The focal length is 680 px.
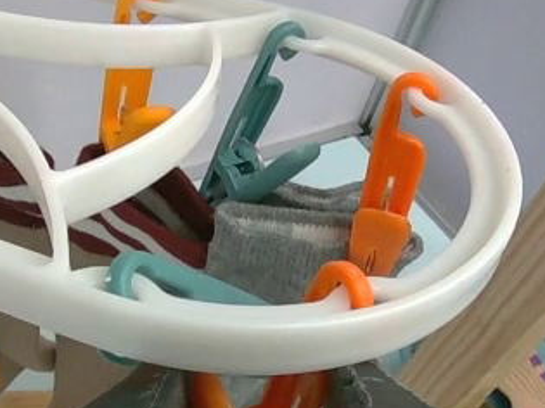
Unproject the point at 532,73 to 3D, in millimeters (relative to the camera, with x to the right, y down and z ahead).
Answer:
(303, -151, 803)

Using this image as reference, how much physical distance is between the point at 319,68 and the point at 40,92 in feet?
1.188

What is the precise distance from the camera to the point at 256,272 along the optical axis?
155mm

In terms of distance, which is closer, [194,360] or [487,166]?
[194,360]

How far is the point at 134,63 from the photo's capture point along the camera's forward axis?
17.8cm

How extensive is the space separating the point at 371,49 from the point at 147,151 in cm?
7.6

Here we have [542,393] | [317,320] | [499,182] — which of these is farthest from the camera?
[542,393]

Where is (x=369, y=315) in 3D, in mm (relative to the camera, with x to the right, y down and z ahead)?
(16, 18, 109)

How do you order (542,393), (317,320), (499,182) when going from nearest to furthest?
1. (317,320)
2. (499,182)
3. (542,393)

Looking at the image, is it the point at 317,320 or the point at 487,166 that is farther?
the point at 487,166

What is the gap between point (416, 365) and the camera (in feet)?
1.246

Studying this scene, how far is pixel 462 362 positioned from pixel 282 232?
225mm

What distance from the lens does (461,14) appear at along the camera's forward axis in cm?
86.3

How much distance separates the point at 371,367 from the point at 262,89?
0.103m

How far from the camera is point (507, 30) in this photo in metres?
0.816

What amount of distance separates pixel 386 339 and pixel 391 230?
3.5cm

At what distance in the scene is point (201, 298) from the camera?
4.78 inches

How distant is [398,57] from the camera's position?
0.179 m

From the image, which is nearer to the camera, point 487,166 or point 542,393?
point 487,166

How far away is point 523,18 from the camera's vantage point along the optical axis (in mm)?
795

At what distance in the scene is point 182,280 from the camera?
12.1 centimetres

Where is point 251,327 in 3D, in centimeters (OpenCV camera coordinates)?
(-0.3, 1.9, 10.4)

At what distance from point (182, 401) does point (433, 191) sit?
2.901 feet
